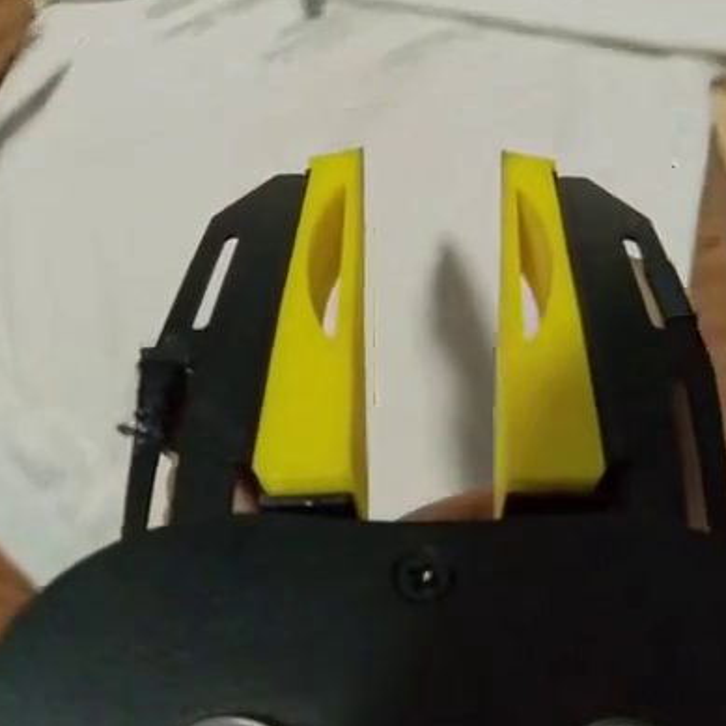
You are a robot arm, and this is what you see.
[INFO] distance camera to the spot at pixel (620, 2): 25 centimetres
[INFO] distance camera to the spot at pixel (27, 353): 41 centimetres
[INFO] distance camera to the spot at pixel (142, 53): 38 centimetres
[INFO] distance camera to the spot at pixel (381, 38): 31 centimetres
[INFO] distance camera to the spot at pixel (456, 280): 29 centimetres
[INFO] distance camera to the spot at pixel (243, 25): 35 centimetres
